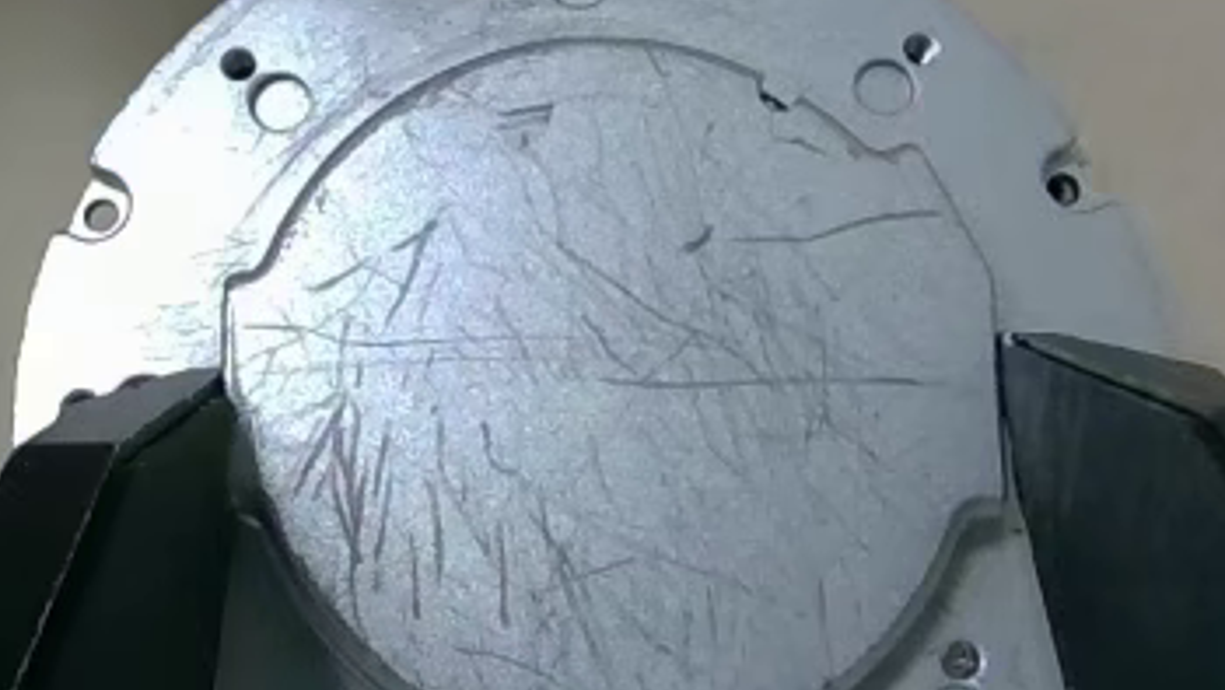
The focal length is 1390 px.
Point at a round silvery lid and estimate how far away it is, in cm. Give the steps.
Location: (603, 232)
Edges: (27, 347), (1012, 524)
Size in pixels = sqrt((1012 - 27)^2 + (524 - 347)^2) = 1001 px
Physical size ≈ 7.3 cm
Distance from the camera = focal length * physical size / size in pixels = 1390 * 7.3 / 1001 = 10.1 cm
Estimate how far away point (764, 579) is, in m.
0.10
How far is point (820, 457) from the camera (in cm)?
9.7
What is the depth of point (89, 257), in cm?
10.7
